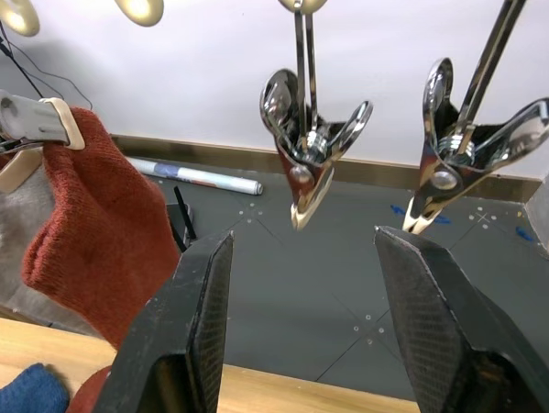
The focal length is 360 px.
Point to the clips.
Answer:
(306, 158)

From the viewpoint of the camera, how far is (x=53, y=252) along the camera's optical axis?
0.511 feet

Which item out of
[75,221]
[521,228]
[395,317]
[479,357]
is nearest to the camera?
[479,357]

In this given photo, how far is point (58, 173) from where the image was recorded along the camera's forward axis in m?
0.159

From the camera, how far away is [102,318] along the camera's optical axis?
19.1 centimetres

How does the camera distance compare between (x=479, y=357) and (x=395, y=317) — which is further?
(x=395, y=317)

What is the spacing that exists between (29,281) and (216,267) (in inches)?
4.68

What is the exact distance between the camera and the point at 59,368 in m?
0.276

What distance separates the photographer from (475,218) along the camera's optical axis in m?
1.022

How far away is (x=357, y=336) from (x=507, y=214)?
56.8 cm

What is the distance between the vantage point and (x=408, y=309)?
82mm

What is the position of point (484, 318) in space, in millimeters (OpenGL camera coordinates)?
(37, -20, -62)

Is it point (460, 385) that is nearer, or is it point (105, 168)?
point (460, 385)

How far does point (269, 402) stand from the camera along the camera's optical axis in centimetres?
24.6

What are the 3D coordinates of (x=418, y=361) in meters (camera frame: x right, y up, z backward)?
(0.031, -0.033, -0.076)

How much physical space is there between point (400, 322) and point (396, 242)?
0.77 inches

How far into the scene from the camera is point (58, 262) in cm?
15.8

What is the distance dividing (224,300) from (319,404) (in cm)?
19.9
